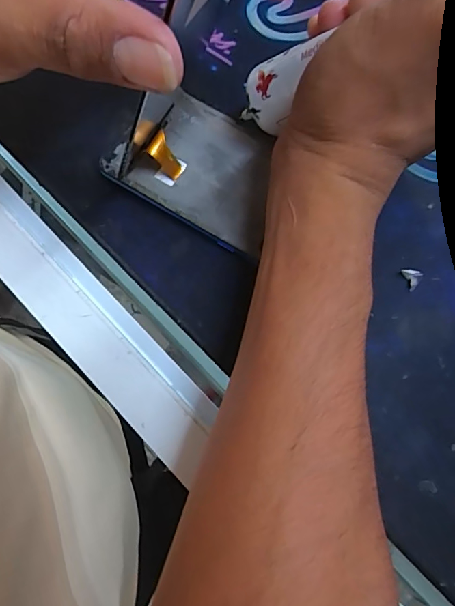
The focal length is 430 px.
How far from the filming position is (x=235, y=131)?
256mm

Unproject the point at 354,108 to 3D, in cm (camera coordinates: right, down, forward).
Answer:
(4.5, -6.9, 14.9)

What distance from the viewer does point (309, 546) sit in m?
0.14

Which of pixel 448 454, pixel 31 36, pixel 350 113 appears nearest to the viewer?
pixel 31 36

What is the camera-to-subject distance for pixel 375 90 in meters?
0.14

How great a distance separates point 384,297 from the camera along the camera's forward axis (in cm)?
23.9

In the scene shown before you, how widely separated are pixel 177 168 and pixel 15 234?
101 mm

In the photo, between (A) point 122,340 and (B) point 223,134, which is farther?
(B) point 223,134

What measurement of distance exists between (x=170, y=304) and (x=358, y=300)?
11.1 centimetres

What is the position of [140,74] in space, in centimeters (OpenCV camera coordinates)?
(-2.6, -6.7, 12.5)

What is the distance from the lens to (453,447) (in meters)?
0.22

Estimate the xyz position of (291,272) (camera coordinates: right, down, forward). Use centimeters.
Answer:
(2.5, -1.2, 16.8)

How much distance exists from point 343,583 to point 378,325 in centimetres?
13.4

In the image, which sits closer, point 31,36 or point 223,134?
point 31,36

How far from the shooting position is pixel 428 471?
0.715 ft

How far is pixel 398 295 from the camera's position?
240 millimetres

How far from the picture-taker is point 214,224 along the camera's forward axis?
0.24 m

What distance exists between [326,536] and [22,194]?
9.30 inches

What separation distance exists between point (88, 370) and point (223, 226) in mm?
108

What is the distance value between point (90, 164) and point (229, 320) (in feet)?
0.41

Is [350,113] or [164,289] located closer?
[350,113]

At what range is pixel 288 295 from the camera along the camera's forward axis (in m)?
0.17

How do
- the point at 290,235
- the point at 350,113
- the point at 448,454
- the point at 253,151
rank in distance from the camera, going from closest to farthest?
the point at 350,113
the point at 290,235
the point at 448,454
the point at 253,151
